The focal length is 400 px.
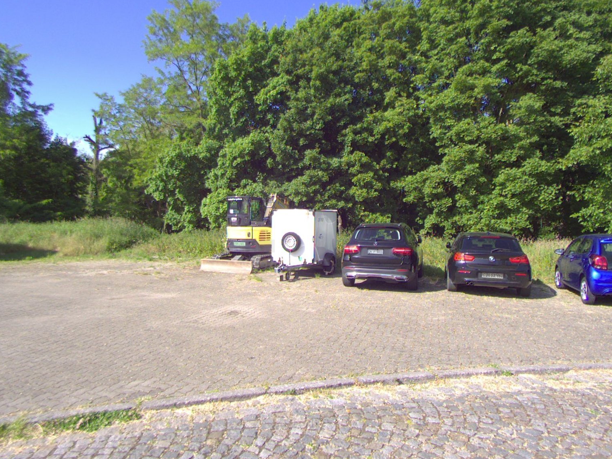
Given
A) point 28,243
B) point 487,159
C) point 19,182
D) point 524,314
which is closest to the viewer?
point 524,314

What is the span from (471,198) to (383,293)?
16.0 meters

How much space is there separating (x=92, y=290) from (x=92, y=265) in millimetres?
4902

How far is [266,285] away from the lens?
10.1m

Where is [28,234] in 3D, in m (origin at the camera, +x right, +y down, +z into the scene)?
(-13.97, 0.22, 19.23)

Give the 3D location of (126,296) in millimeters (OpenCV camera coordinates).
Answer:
(-3953, 1415, 8519)

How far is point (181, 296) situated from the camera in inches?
339

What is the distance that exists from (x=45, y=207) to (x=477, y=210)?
2983cm

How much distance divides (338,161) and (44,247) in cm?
1578

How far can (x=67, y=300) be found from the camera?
25.9 feet

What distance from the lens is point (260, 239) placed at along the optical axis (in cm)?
1432

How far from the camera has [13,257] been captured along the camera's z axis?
1565cm

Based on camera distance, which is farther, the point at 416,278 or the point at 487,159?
the point at 487,159

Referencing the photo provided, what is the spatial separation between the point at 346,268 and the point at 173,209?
21681 mm

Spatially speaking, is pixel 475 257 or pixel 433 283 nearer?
pixel 475 257

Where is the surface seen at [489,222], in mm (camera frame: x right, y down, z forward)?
(9326, -339, 20753)

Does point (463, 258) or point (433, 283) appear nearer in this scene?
point (463, 258)

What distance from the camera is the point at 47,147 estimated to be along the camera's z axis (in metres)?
32.4

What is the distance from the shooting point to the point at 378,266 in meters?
9.42

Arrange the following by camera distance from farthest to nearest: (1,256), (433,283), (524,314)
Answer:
1. (1,256)
2. (433,283)
3. (524,314)

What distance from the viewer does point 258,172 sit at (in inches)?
1073

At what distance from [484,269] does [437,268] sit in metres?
4.16

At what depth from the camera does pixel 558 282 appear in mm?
10953
